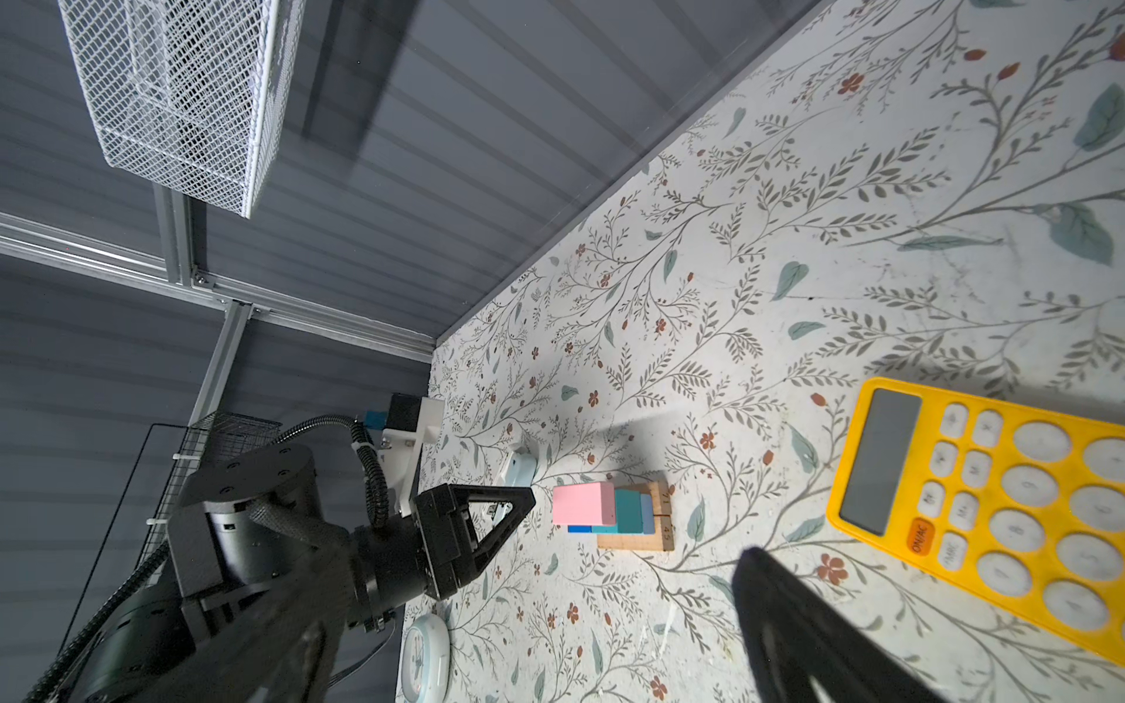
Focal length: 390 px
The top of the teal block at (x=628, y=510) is 5.4 cm above the table.
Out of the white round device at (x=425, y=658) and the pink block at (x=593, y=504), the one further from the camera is the white round device.
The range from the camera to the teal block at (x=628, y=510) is 30.9 cm.
